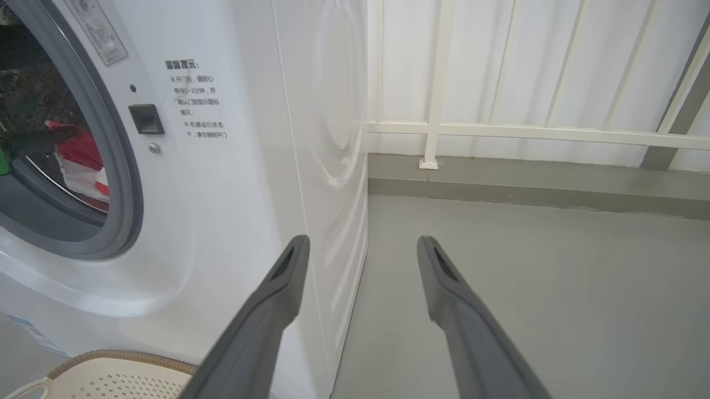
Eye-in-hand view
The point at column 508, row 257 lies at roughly 761 mm from the camera.
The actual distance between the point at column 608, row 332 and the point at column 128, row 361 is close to 894 mm.
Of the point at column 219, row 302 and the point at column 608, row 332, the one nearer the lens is the point at column 219, row 302.
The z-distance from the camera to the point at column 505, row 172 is 1066 mm.
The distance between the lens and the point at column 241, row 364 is 59 mm.
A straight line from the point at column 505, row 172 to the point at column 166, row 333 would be 1161 mm long.
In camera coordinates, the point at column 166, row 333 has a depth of 345 mm.
